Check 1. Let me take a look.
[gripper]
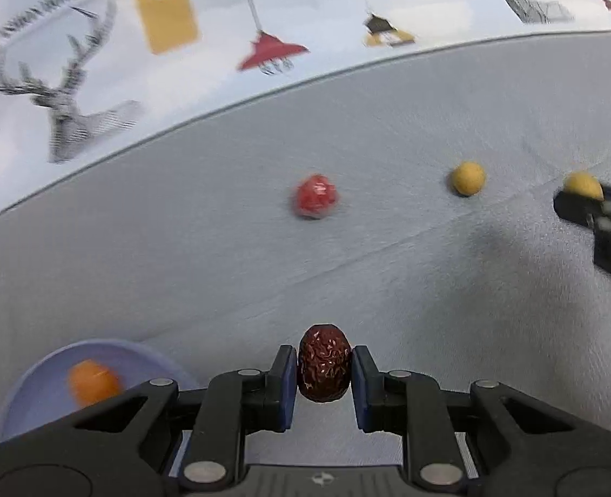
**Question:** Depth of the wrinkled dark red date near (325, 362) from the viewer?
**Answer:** Approx. 13.0 centimetres.

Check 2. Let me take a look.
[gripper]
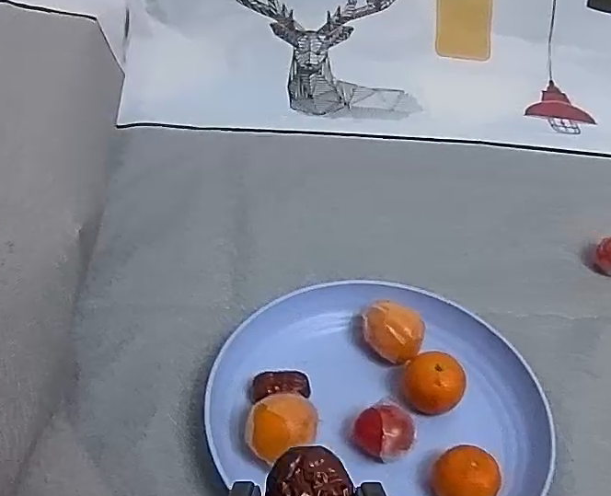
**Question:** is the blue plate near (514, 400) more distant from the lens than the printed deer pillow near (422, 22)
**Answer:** No.

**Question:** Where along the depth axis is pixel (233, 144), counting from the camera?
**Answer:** Approx. 56.4 centimetres.

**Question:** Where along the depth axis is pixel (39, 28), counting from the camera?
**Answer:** Approx. 42.3 centimetres.

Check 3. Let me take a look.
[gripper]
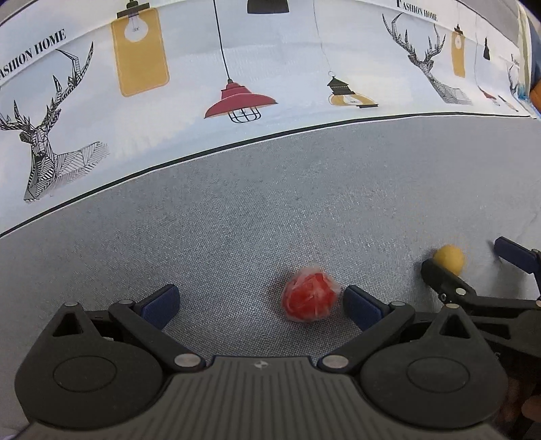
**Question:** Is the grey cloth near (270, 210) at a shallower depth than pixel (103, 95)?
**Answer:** Yes.

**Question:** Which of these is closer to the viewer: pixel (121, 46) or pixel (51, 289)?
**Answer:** Pixel (51, 289).

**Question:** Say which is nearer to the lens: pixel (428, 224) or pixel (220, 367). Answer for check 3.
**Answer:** Pixel (220, 367).

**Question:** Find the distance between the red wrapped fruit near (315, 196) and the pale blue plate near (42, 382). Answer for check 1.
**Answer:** Approx. 24.1 centimetres.

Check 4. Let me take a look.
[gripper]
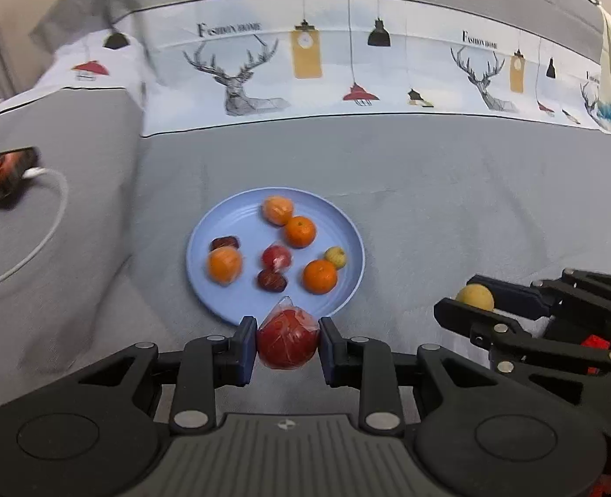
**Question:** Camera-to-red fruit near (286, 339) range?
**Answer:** Approx. 13.0 centimetres.

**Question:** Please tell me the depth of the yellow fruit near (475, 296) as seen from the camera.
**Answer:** Approx. 17.4 centimetres.

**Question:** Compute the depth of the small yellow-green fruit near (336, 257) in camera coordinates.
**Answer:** Approx. 35.6 centimetres.

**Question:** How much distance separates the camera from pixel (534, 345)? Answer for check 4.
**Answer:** Approx. 11.2 centimetres.

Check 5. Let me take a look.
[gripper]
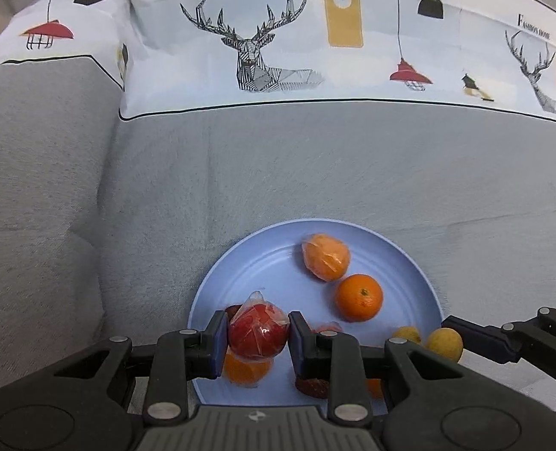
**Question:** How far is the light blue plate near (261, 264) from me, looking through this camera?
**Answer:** Approx. 25.5 centimetres.

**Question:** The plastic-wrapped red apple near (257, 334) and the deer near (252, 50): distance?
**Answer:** Approx. 42.5 centimetres.

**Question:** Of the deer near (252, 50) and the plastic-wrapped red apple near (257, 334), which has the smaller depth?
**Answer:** The plastic-wrapped red apple.

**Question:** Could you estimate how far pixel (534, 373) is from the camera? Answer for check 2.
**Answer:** Approx. 41.7 centimetres.

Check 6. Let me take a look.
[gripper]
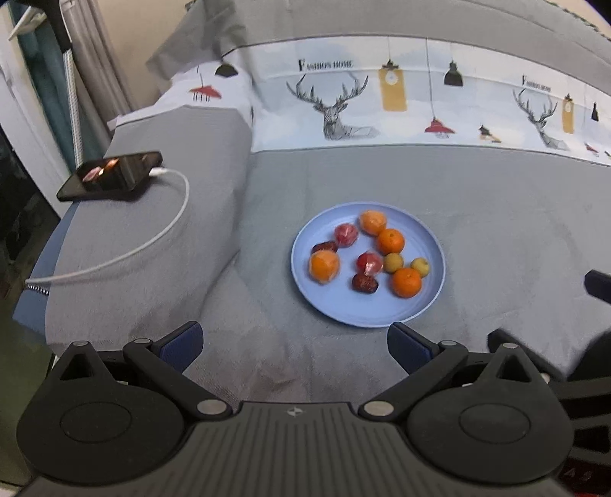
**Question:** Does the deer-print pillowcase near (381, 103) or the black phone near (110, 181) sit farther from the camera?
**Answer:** The deer-print pillowcase.

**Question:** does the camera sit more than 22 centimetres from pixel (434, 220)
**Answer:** Yes.

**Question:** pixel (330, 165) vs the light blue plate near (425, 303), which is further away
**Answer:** Pixel (330, 165).

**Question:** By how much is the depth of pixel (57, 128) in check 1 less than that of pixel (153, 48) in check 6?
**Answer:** 25.6 centimetres.

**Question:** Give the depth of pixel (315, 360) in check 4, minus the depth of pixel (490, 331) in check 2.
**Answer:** -10.3 centimetres.

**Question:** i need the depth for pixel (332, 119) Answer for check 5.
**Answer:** Approx. 37.5 centimetres.

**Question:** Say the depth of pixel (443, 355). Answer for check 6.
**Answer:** Approx. 8.3 centimetres.

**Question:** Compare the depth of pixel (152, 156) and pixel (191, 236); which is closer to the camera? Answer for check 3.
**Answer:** Pixel (191, 236).

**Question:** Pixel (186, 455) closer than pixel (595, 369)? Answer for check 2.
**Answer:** Yes.

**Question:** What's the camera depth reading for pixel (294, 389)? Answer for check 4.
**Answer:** Approx. 28.9 centimetres.

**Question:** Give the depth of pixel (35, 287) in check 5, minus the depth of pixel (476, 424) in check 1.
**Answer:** 6.0 centimetres.

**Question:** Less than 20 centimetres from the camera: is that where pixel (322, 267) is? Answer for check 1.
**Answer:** No.

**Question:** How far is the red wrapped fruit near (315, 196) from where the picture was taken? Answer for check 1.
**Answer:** Approx. 28.2 centimetres.

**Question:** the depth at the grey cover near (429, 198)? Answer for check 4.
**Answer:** Approx. 45.4 centimetres.

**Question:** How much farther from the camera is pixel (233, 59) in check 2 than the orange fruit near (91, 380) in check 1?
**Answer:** 42.0 centimetres.

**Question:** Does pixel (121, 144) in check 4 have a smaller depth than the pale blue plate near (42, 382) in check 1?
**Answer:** No.

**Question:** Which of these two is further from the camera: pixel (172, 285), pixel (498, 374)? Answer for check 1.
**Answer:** Pixel (172, 285).

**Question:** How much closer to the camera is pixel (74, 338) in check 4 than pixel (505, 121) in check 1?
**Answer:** 12.0 centimetres.

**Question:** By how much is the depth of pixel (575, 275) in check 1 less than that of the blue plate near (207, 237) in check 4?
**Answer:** 12.5 centimetres.

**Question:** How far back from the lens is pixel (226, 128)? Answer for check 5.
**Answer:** Approx. 35.9 centimetres.

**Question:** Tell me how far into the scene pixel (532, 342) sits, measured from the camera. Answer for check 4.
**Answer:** Approx. 11.5 centimetres.

